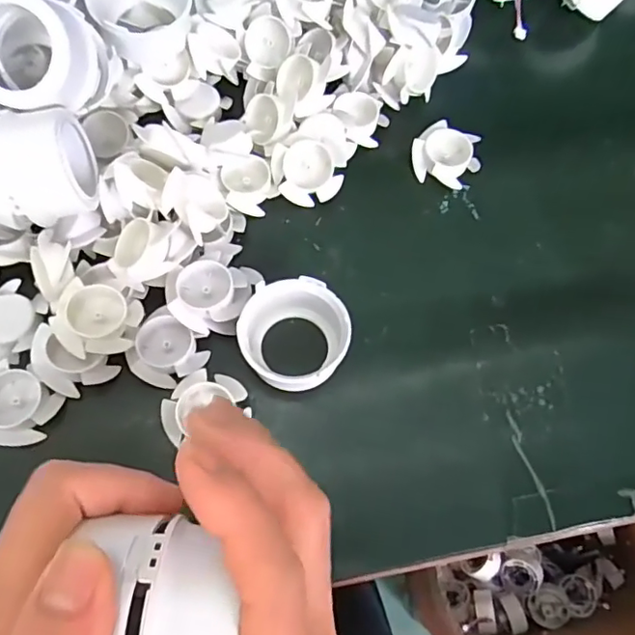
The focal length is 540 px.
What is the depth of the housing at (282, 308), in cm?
27.7
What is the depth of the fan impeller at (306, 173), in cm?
31.2
